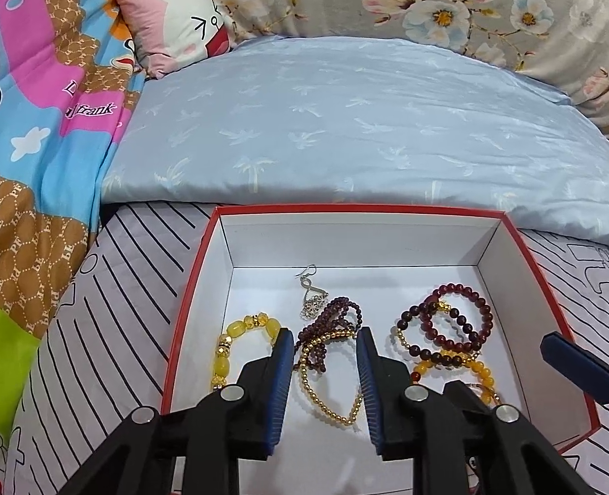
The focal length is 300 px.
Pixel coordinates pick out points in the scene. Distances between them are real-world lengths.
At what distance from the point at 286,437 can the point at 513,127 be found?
591mm

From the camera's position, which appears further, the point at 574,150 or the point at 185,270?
the point at 574,150

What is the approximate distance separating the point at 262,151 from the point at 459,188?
0.210 meters

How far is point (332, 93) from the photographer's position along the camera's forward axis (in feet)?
1.480

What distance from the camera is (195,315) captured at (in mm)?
164

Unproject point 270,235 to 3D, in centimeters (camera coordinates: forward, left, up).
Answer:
(22.6, 2.6, 0.9)

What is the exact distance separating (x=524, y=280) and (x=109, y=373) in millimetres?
318

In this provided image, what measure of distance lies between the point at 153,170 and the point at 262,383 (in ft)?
0.950

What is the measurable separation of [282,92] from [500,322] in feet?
1.461

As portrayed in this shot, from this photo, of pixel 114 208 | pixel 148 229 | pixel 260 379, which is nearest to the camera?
pixel 260 379

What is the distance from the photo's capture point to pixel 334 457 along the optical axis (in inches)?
5.81

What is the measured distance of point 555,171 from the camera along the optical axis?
0.333 m

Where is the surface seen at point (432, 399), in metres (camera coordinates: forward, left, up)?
(0.070, -0.034, -0.041)

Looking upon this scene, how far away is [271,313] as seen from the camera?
8.70 inches

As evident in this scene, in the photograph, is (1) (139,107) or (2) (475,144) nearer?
(2) (475,144)

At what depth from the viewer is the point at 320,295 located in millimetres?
231

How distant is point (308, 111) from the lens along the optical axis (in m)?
0.393

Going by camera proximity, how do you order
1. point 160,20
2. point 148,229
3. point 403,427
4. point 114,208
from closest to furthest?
point 403,427
point 148,229
point 114,208
point 160,20

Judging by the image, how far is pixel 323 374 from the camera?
0.187 m

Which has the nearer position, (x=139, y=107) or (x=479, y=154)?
(x=479, y=154)

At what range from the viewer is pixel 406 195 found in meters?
0.269

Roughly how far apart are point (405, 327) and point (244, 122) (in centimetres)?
31.6

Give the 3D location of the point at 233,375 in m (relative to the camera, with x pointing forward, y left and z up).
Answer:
(0.185, 0.048, -0.084)
